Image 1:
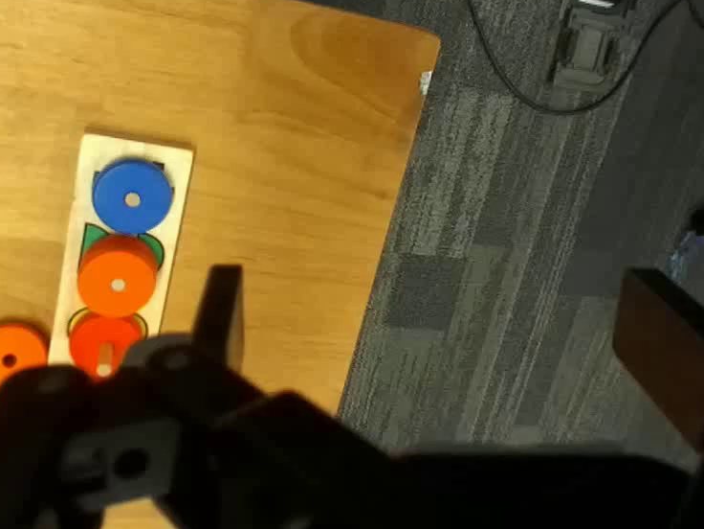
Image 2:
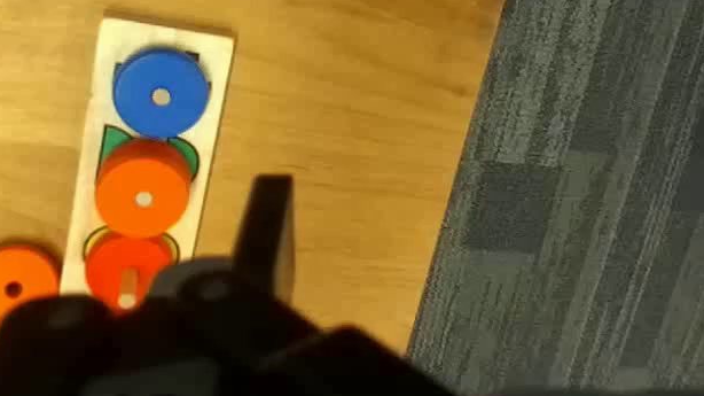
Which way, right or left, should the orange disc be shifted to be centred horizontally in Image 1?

Right

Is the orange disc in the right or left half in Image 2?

Left

